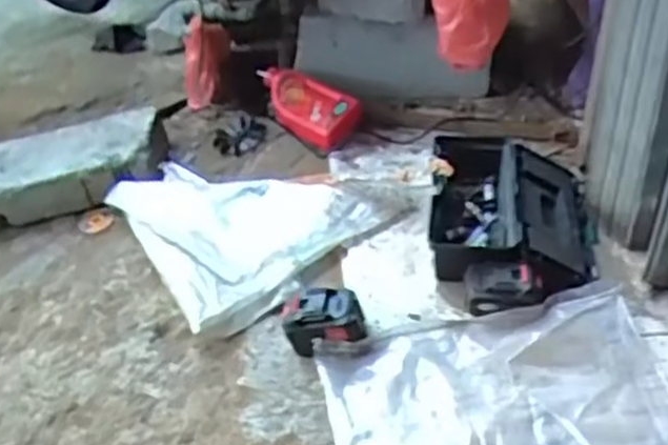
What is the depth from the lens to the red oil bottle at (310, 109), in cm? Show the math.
Edges: (256, 72), (358, 123)
Physical size across the view: about 21.9 cm
Size in the image = sqrt((358 - 256)^2 + (123 - 72)^2) = 114 px
Focal length: about 800 px
Distance from the camera = focal length * physical size / size in the image = 800 * 21.9 / 114 = 153.7 cm
